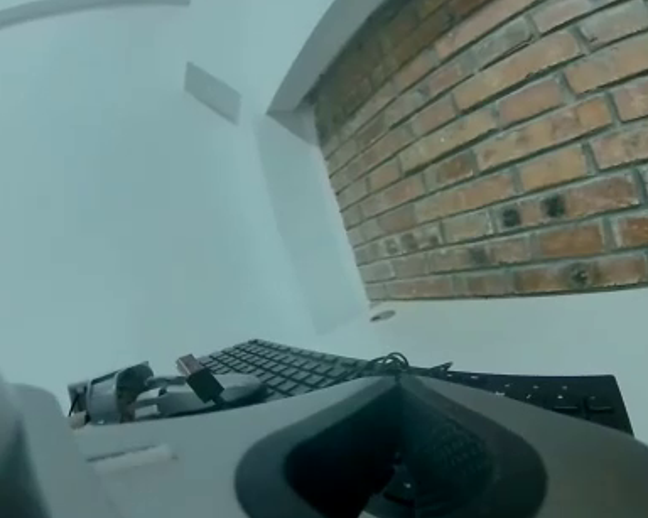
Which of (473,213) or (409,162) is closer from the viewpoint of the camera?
(473,213)

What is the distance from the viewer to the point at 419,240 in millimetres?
594

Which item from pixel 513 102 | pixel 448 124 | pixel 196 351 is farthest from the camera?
pixel 196 351

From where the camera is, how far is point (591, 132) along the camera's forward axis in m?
0.220

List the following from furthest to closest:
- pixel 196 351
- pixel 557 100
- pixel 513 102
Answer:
pixel 196 351, pixel 513 102, pixel 557 100

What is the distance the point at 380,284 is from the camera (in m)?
0.778

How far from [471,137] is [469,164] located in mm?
54

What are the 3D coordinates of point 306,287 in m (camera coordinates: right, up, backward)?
(-0.058, -0.091, -0.829)

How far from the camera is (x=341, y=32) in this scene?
1.745ft

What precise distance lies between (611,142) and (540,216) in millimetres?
171

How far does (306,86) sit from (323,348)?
76.8 cm

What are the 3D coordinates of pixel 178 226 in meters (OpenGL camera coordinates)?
(-0.464, 0.098, -0.802)

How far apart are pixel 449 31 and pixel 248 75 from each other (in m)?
0.718

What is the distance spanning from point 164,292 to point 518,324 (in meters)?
0.909

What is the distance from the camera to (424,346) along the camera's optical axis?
0.403 metres

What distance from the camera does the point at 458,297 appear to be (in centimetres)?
53.0

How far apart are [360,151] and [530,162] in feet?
1.567

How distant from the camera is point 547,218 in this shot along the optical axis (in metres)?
0.318

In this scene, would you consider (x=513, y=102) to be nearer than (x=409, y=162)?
Yes

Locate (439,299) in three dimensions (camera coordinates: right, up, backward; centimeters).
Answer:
(28.3, -10.4, -58.4)

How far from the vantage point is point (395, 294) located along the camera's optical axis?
0.728m

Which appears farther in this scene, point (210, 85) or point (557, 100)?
point (210, 85)

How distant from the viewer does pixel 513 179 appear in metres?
0.356
